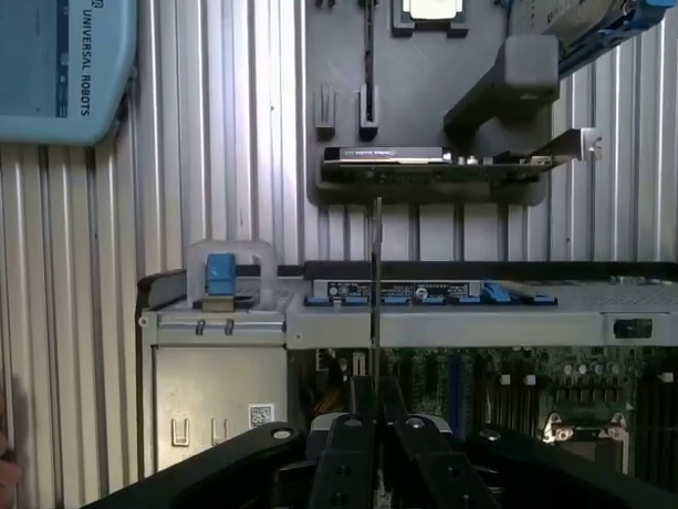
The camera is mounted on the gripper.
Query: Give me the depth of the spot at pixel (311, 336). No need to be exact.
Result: Looks like 8 in.
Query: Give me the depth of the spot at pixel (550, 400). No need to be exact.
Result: Looks like 15 in.
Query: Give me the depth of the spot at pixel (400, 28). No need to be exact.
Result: Looks like 14 in.
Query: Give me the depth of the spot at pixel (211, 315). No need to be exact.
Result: Looks like 8 in.
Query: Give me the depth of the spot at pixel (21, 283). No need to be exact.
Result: Looks like 15 in.
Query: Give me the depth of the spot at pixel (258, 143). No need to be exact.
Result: Looks like 15 in.
